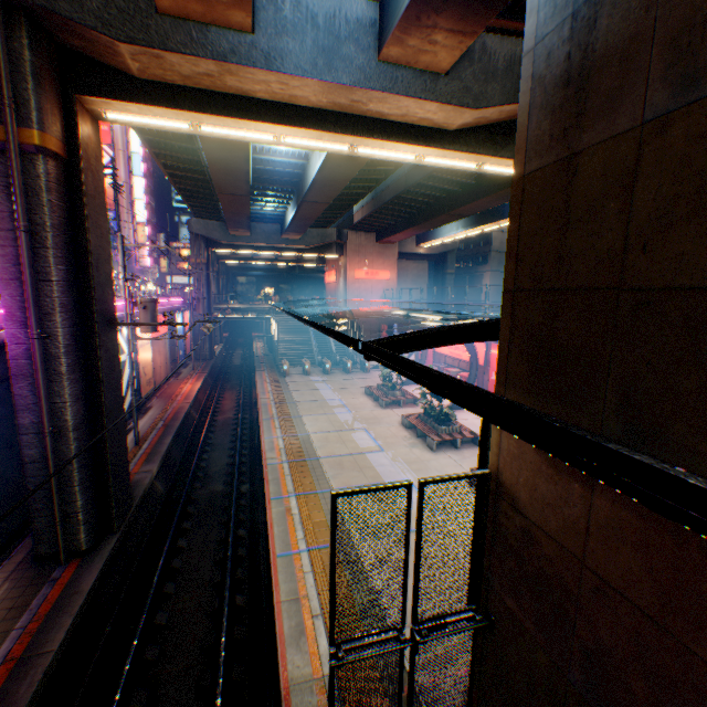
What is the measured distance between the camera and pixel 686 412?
2.96 meters

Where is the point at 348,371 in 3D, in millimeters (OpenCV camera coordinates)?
(-486, 1784, 34594)

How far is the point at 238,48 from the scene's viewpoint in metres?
8.73

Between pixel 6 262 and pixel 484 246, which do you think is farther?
pixel 484 246

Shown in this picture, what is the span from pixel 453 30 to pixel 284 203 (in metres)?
24.1

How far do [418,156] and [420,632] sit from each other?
13380 millimetres

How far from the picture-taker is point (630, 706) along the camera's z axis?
348cm

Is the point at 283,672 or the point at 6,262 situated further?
the point at 6,262

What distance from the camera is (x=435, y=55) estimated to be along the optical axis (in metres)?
9.53

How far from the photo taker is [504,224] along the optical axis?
30.4 m

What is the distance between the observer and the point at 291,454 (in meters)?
16.7

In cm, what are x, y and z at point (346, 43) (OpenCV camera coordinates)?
(-19, -823, 939)

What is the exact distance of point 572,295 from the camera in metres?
3.98

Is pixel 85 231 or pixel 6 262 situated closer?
pixel 6 262

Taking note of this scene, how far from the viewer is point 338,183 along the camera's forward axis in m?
20.5

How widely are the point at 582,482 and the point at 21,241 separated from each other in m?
12.0

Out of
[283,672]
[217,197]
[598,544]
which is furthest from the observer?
[217,197]

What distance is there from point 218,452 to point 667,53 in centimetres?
2112

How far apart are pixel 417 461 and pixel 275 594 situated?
891 cm

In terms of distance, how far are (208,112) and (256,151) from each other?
429 inches

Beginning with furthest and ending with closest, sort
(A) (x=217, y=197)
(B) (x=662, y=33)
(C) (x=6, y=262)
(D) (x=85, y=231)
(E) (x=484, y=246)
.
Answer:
(E) (x=484, y=246) > (A) (x=217, y=197) > (D) (x=85, y=231) > (C) (x=6, y=262) > (B) (x=662, y=33)

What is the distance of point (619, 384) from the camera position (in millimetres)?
3502

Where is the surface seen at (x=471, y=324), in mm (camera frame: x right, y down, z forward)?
(2176, -542, 6539)
